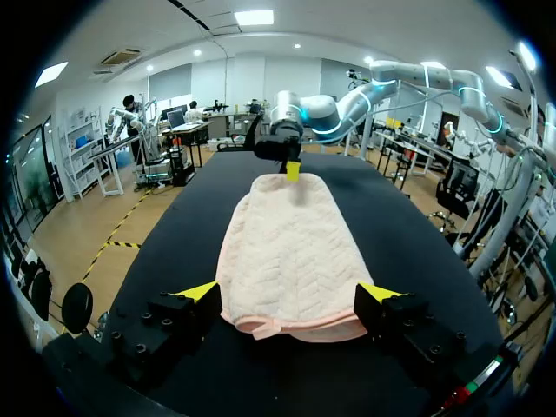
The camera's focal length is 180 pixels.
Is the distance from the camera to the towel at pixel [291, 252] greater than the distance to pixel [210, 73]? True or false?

false

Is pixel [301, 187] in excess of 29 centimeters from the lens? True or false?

true

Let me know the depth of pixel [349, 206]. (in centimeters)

42.6 centimeters

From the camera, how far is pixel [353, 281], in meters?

0.217 meters

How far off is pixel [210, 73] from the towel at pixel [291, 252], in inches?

173.8 inches

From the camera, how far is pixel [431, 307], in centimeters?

19.7 centimeters

